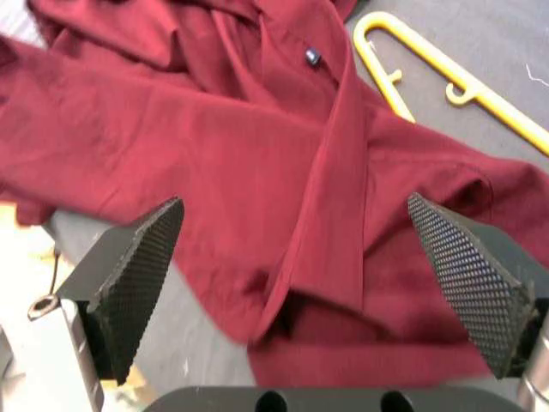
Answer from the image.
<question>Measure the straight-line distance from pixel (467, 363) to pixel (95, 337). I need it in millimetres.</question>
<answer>231</answer>
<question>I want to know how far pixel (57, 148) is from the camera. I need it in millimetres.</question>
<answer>281</answer>
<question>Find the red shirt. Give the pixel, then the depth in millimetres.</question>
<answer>(198, 128), 272 mm</answer>
